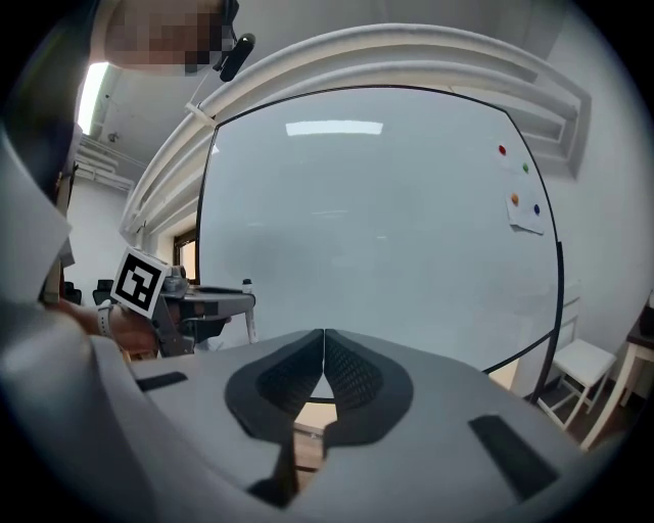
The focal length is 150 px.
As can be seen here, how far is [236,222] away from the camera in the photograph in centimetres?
35.8

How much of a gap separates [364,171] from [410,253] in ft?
0.696

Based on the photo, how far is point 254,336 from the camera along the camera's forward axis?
0.754 feet

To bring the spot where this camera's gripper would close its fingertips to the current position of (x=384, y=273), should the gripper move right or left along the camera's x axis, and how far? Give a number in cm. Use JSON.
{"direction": "right", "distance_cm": 12.3}

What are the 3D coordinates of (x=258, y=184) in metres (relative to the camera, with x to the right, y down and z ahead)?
(-0.181, -0.189, 0.358)

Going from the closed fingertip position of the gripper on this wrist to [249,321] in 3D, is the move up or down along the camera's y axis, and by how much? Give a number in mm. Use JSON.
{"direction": "down", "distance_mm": 51}

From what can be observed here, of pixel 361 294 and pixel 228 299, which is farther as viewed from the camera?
pixel 361 294

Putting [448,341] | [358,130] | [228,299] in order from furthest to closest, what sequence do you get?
[358,130] > [448,341] > [228,299]

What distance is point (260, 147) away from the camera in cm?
36.8

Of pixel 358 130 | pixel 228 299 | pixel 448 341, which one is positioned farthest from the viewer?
pixel 358 130

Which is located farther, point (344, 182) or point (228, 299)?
point (344, 182)

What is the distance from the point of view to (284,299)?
32.7cm

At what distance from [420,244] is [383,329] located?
19.5 cm

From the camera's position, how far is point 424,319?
0.284 m

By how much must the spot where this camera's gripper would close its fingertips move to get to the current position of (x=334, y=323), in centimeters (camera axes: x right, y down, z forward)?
(2.1, 8.6, 20.3)

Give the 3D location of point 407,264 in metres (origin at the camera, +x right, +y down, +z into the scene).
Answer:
(0.164, 0.014, 0.298)

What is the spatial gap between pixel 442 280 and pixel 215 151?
0.759 metres

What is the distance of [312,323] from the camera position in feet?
1.035

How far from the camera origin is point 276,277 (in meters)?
0.334

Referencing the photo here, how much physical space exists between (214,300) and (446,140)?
2.028 feet

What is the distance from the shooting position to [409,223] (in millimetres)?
303

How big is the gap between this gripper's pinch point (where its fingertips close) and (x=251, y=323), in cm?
17.7

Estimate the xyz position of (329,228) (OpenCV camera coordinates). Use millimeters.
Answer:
(3, -62, 325)

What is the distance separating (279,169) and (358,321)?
0.407 meters

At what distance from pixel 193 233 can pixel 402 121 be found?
241.0 cm

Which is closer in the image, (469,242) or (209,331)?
(209,331)

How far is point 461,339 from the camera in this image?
266mm
